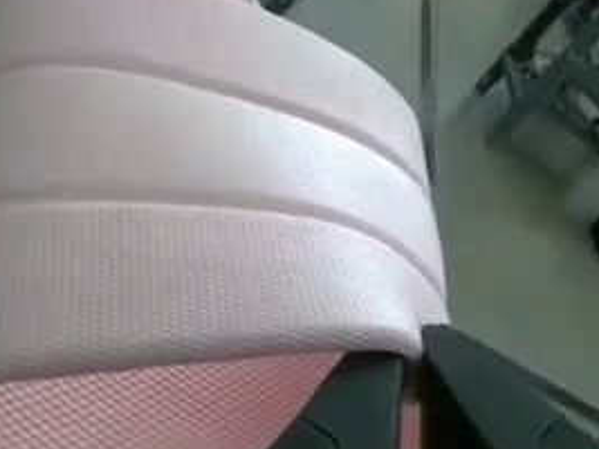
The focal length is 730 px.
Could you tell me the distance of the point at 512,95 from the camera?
3.68 metres

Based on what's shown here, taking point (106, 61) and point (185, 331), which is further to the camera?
point (106, 61)

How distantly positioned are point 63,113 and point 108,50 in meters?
0.01

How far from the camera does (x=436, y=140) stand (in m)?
3.27

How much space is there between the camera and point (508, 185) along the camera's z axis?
3354mm

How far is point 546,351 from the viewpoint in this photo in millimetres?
2560

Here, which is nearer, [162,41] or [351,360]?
[351,360]

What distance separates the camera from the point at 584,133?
354.0 cm

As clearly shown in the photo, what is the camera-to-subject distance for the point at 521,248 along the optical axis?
300.0cm

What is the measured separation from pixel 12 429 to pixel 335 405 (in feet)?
0.21

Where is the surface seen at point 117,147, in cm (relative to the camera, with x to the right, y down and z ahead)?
(-2.6, -1.1, 10.7)

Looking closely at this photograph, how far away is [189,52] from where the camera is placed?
0.394 feet

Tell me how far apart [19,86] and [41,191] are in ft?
0.07

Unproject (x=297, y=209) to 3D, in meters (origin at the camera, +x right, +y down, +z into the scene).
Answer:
(0.000, -0.002, 0.108)

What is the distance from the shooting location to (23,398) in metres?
0.12

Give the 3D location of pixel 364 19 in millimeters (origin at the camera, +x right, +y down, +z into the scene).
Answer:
(345, -1063, 3768)

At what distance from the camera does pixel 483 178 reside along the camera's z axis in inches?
128.22

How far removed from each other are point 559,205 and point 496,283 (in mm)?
1052

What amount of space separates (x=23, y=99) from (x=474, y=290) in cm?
257.4

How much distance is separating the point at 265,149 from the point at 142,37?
0.03 meters
